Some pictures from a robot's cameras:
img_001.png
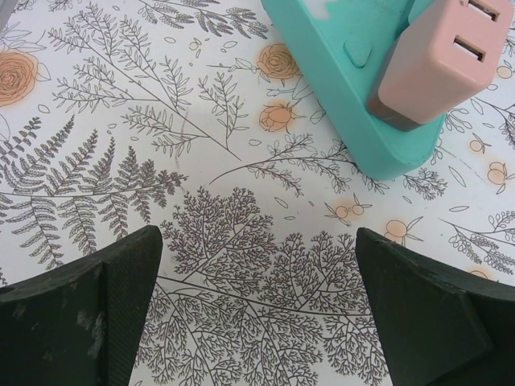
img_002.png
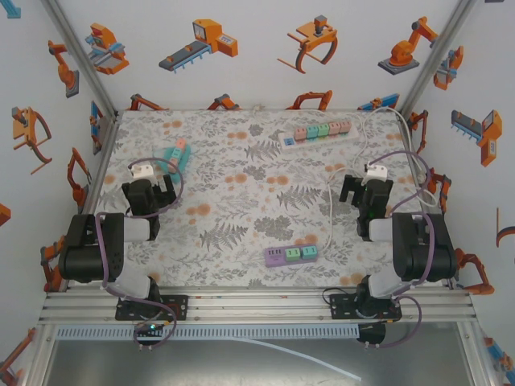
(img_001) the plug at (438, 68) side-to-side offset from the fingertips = right: 63 mm
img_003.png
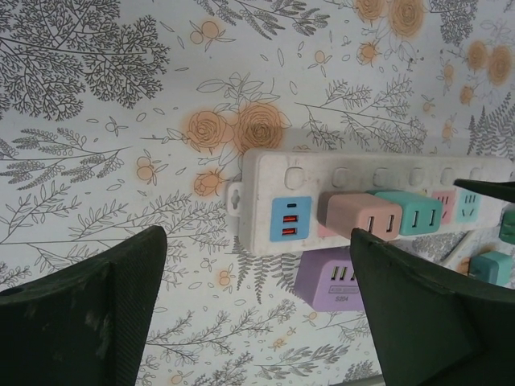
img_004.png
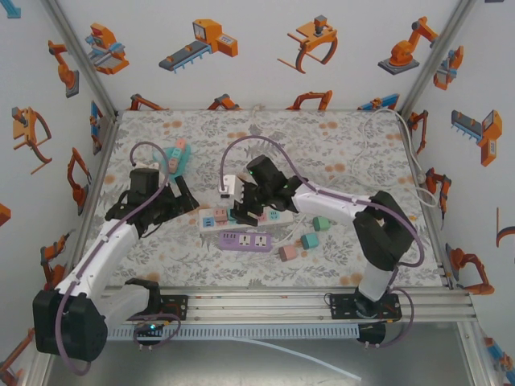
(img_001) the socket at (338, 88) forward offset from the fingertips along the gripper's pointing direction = 59 mm
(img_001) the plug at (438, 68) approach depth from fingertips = 22 mm
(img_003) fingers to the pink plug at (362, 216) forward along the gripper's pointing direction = 40 mm
